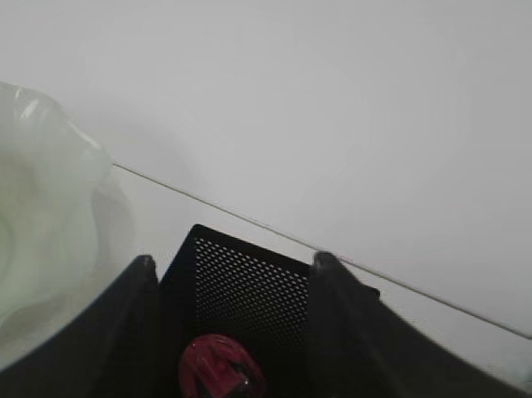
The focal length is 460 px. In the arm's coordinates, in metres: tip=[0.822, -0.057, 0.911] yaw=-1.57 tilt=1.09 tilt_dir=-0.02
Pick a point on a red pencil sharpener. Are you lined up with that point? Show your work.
Red pencil sharpener: at (220, 373)
Going straight down, the gripper lands at: (215, 380)
Offset right in the picture ≈ 0.002 m
Offset up in the picture ≈ 0.003 m
Picture right, in the arm's axes = (cos(yaw), sin(yaw)) = (cos(-1.57), sin(-1.57)) = (0.001, -1.000)
Picture up, in the arm's axes = (-sin(yaw), cos(yaw)) = (1.000, 0.001)
Move = offset right × picture right + offset up × picture up = 0.002 × (0.001, -1.000) + 0.003 × (1.000, 0.001) = (0.003, -0.002) m
Goal = tip + move = (0.822, -0.057) + (0.003, -0.002) = (0.825, -0.059) m
Distance to move = √(0.003² + (-0.002)²) = 0.004 m
Lined up (within 0.02 m)? 0.004 < 0.02, so yes
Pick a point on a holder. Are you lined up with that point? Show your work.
Holder: at (252, 283)
Going straight down, the gripper lands at: (215, 380)
Offset right in the picture ≈ 0.013 m
Offset up in the picture ≈ 0.022 m
Picture right, in the arm's axes = (cos(yaw), sin(yaw)) = (cos(-1.57), sin(-1.57)) = (0.001, -1.000)
Picture up, in the arm's axes = (-sin(yaw), cos(yaw)) = (1.000, 0.001)
Move = offset right × picture right + offset up × picture up = 0.013 × (0.001, -1.000) + 0.022 × (1.000, 0.001) = (0.022, -0.013) m
Goal = tip + move = (0.822, -0.057) + (0.022, -0.013) = (0.844, -0.070) m
Distance to move = √(0.022² + (-0.013)²) = 0.026 m
Lined up (within 0.02 m)? 0.026 ≥ 0.02, so no
